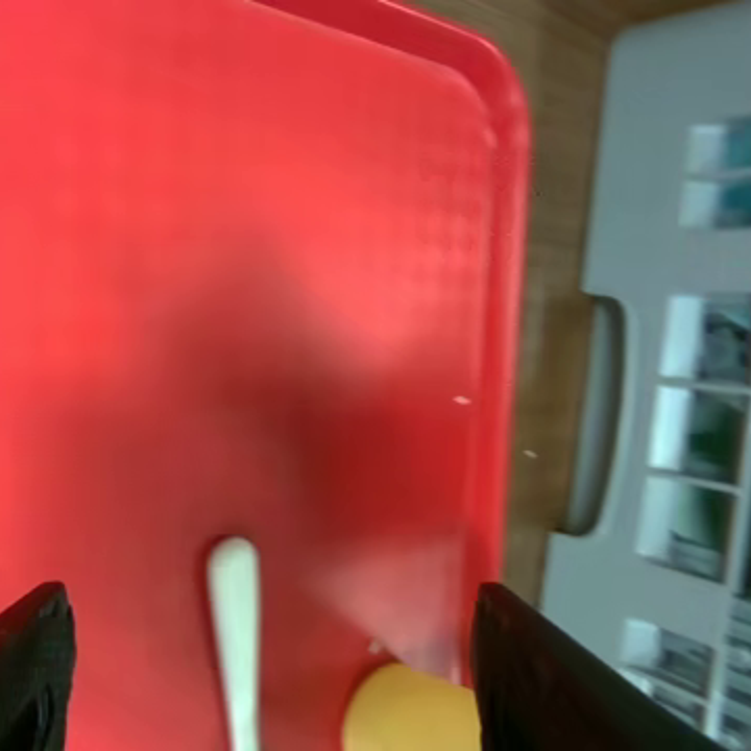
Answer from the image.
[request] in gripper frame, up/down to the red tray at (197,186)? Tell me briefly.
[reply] Approximately 2.3 cm up.
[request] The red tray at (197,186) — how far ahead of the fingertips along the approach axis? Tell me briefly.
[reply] 19.7 cm along the approach axis.
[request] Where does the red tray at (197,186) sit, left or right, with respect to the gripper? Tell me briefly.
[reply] For the red tray at (197,186), it's left.
